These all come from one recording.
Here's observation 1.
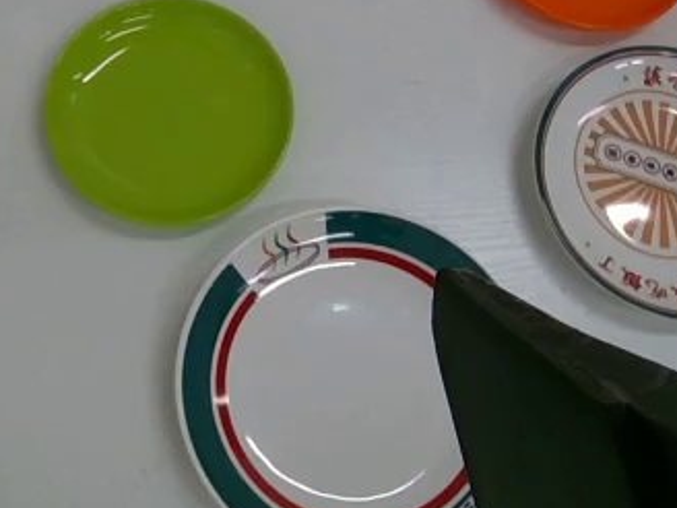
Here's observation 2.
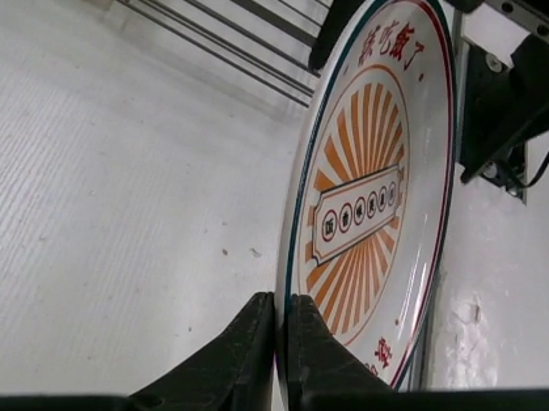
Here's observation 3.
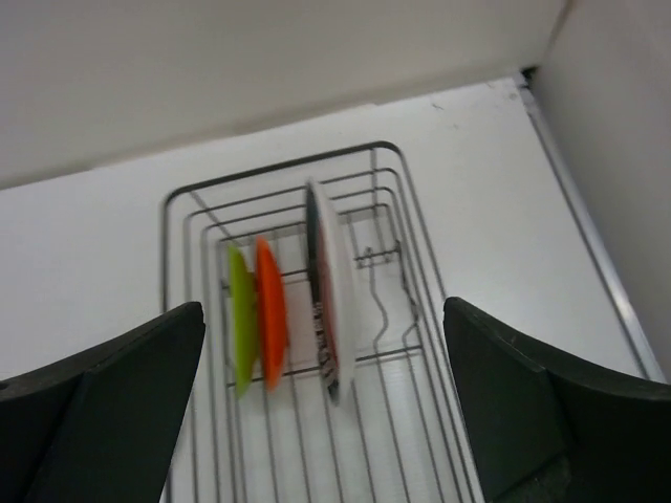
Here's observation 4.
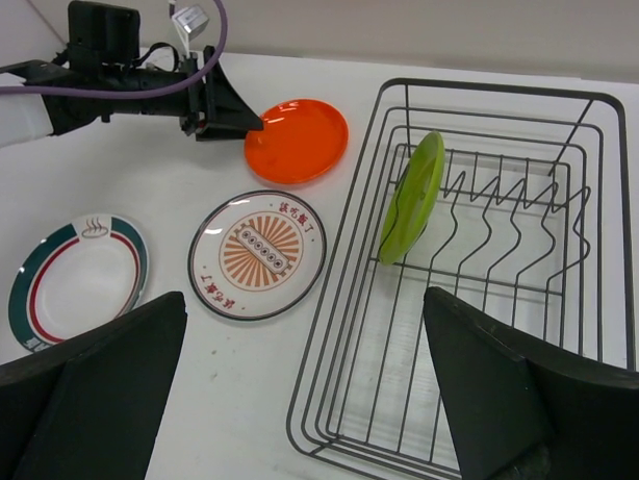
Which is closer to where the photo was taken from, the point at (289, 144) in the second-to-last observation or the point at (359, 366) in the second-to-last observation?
point at (359, 366) in the second-to-last observation
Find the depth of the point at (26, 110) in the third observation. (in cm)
50.2
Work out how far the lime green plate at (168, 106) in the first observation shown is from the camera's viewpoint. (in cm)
48.8
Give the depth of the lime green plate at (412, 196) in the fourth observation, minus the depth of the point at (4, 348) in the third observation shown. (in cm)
-8.2
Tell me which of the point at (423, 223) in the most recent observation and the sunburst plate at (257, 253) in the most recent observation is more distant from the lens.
sunburst plate at (257, 253) in the most recent observation
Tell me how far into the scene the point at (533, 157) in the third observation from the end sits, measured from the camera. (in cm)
67.8
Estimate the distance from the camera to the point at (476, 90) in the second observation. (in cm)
65.6
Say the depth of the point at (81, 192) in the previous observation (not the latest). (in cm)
58.7
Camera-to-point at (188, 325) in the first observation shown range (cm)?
44.2
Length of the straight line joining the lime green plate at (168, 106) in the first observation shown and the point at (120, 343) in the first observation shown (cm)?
14.8
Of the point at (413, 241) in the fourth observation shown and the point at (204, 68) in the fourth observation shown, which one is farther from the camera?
point at (204, 68) in the fourth observation shown
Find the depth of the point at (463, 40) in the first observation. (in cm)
54.4
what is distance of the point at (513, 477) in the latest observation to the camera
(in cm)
8.0
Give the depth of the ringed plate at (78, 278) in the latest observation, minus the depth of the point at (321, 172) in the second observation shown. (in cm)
39.6
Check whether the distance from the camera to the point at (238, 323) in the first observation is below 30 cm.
No
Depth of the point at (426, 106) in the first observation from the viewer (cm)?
52.6
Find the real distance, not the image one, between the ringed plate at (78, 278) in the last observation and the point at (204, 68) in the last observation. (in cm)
32.6
